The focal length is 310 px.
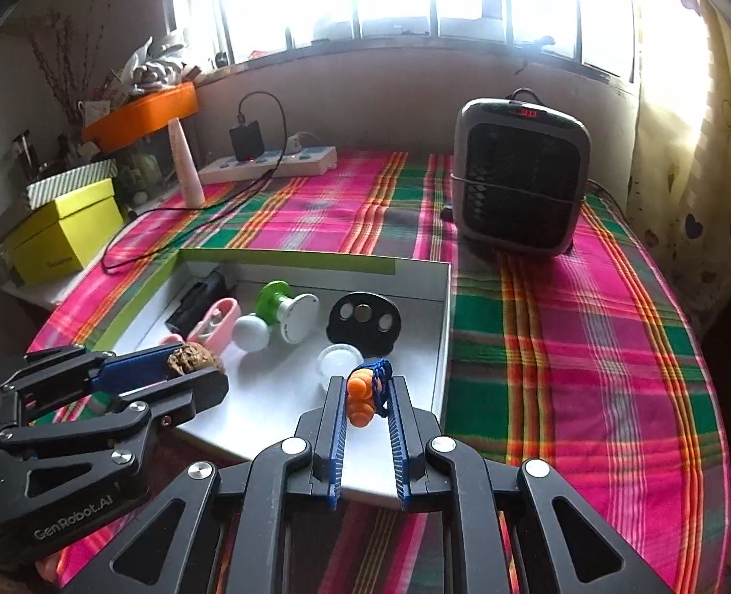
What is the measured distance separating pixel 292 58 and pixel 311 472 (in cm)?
64.9

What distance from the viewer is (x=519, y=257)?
0.252 meters

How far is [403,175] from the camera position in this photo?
0.408 metres

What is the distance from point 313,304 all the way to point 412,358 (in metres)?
0.071

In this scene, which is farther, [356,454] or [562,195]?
[562,195]

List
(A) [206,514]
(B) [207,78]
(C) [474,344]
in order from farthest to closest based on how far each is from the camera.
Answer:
1. (B) [207,78]
2. (C) [474,344]
3. (A) [206,514]

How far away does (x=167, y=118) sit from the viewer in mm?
428

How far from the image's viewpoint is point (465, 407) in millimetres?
159

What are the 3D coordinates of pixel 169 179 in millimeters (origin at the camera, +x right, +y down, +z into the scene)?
(-410, -252, 519)

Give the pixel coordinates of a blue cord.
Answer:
[380, 376]

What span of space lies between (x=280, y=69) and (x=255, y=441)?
627mm

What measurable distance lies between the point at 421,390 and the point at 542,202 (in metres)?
0.176

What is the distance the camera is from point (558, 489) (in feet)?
0.174

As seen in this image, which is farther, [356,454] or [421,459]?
[356,454]

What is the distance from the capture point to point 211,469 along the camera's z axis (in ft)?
0.207

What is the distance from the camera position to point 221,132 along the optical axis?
0.560m

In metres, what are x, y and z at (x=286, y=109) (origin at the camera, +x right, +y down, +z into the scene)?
(-0.156, -0.376, 0.519)

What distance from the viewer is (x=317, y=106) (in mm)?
507
